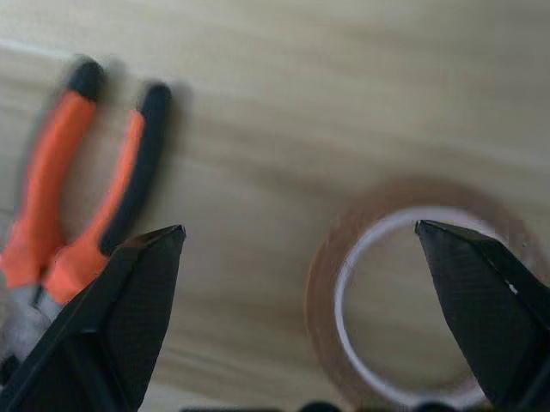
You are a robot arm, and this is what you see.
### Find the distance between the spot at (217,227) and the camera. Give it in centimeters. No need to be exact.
approx. 15 cm

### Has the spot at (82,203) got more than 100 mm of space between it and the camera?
yes

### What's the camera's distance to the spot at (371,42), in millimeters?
approx. 156 mm

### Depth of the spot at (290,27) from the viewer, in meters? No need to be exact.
approx. 0.16 m

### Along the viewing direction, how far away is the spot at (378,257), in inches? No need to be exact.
approx. 6 in

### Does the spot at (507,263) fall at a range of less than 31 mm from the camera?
no

